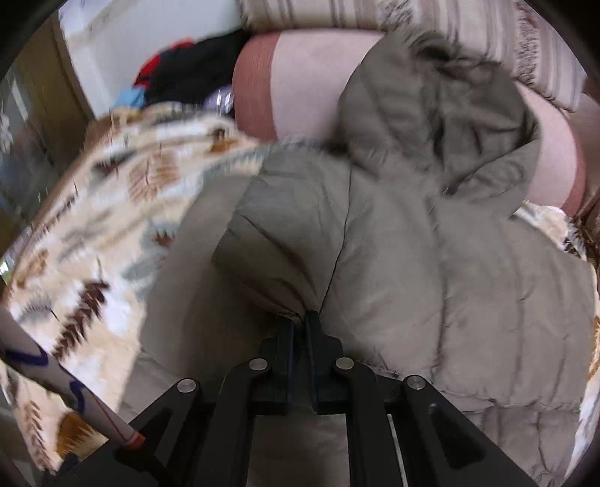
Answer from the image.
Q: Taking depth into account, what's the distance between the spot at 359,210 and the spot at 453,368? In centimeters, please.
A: 11
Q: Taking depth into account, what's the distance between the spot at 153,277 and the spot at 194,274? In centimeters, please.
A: 12
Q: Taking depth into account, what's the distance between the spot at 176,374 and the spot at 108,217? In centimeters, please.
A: 31
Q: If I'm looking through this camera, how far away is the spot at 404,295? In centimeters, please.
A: 11
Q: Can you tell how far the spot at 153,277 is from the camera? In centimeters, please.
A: 21
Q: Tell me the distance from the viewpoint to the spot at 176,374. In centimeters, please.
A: 11
